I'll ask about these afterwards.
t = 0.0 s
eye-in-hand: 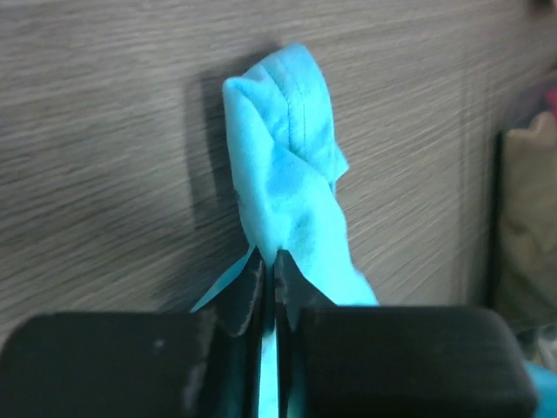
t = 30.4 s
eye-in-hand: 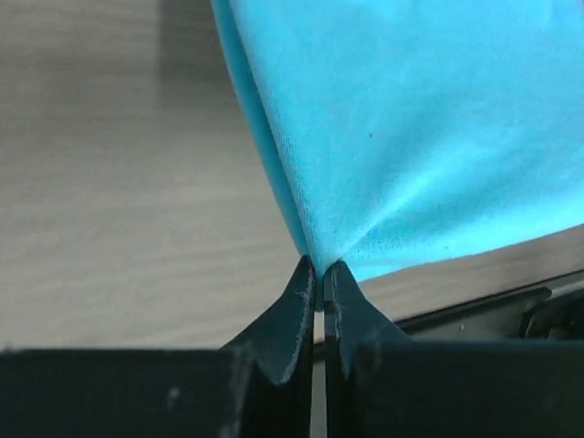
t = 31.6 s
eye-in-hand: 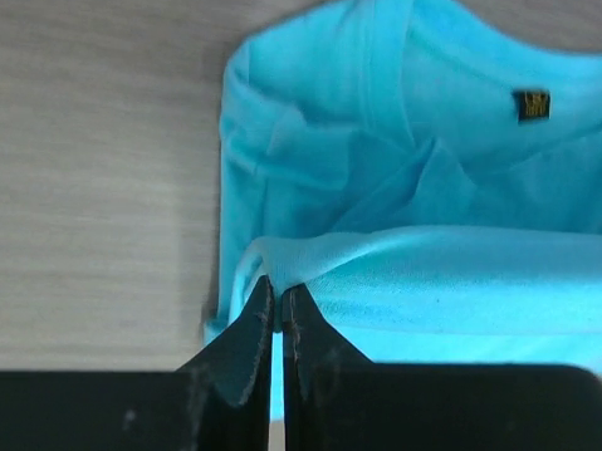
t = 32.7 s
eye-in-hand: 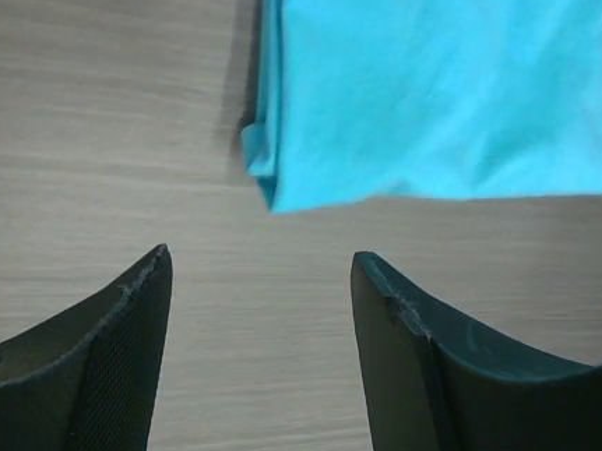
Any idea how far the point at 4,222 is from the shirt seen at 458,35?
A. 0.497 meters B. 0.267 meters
B
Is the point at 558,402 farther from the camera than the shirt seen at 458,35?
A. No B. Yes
A
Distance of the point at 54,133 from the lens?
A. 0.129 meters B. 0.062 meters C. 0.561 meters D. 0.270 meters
D
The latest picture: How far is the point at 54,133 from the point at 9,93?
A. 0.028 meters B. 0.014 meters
A
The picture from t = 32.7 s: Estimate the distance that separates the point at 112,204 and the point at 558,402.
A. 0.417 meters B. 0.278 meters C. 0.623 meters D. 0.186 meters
B
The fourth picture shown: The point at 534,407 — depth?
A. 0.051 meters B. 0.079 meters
A
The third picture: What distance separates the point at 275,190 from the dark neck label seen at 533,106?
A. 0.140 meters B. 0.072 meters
A
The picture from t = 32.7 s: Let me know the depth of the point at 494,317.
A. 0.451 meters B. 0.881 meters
A
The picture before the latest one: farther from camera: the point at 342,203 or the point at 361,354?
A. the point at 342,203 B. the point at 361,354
A
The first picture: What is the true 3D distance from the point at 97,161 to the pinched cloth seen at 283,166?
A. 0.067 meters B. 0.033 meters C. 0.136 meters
A
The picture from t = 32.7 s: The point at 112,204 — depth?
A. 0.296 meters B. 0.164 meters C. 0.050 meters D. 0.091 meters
A
